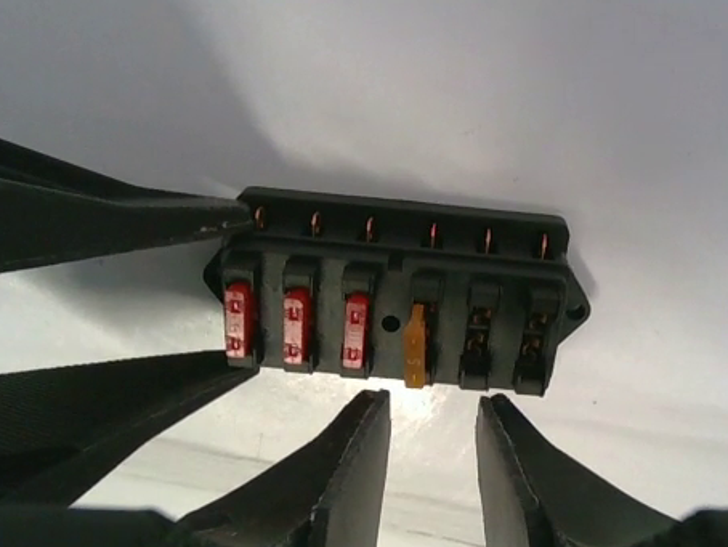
end effector to the fuse @ <299, 316> axial (centimetres):
2.4
fingertip-to-fuse @ <299, 316> lateral offset (centimetres; count right as positive):
-3.2
